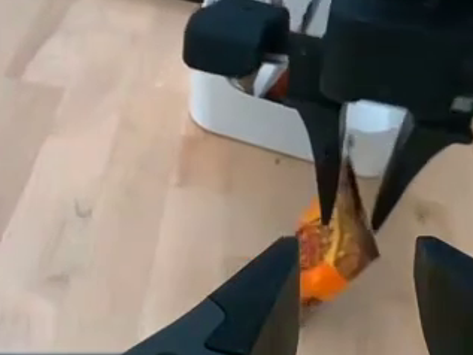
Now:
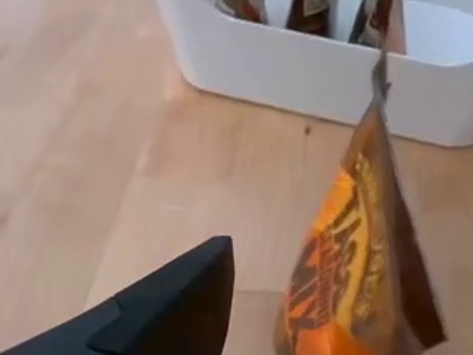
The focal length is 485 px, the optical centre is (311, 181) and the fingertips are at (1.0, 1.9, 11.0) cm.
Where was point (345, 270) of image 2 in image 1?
[327, 240]
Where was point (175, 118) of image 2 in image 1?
[191, 149]
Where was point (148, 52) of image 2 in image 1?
[165, 100]
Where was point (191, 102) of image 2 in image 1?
[200, 138]
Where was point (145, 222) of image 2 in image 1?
[182, 217]
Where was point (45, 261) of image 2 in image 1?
[122, 240]
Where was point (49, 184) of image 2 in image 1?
[114, 191]
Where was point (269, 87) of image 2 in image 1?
[256, 133]
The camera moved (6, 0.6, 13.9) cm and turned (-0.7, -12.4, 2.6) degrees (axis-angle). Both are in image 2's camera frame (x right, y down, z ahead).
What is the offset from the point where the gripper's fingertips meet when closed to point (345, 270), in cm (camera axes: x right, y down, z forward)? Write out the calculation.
In image 1: (327, 240)
Lens distortion: small
With the camera's turn undone = (327, 240) rotated by (0.7, 12.4, -2.6) degrees = (437, 233)
Shift in x = 437 − 345 = 92 px
Pixels from centre = 437 − 311 = 126 px
Depth = (focal length × move right − pixels from centre × move ahead) ÷ shift = (485 × 6 − 126 × 13.9) ÷ 92 = (2910 − 1751.4) ÷ 92 = 1158.6 ÷ 92 = 12.6 cm
Right of the camera = (x − centre x) × depth ÷ focal length = (345 − 311) × 12.6 ÷ 485 = 0.9 cm
Down from the camera = (y − centre y) × depth ÷ focal length = (270 − 181) × 12.6 ÷ 485 = 2.3 cm
Offset = (right, down, depth) − fingertips = (0.9, 2.3, 12.6) − (1.0, 1.9, 11.0) = (-0.1, 0.4, 1.6) cm
Would closing now pinch that exact spot? maybe
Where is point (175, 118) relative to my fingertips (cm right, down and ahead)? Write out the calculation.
In image 1: (191, 149)
Lens distortion: small
With the camera's turn undone = (191, 149) rotated by (0.7, 12.4, -2.6) degrees = (297, 147)
Shift in x = 297 − 175 = 122 px
Pixels from centre = 297 − 311 = -14 px
Depth = (focal length × move right − pixels from centre × move ahead) ÷ shift = (485 × 6 − (-14) × 13.9) ÷ 122 = (2910 − (-194.6)) ÷ 122 = 3104.6 ÷ 122 = 25.4 cm
Right of the camera = (x − centre x) × depth ÷ focal length = (175 − 311) × 25.4 ÷ 485 = -7.1 cm
Down from the camera = (y − centre y) × depth ÷ focal length = (118 − 181) × 25.4 ÷ 485 = -3.3 cm
Offset = (right, down, depth) − fingertips = (-7.1, -3.3, 25.4) − (1.0, 1.9, 11.0) = (-8.1, -5.2, 14.4) cm
Would closing now pinch that exact spot? no
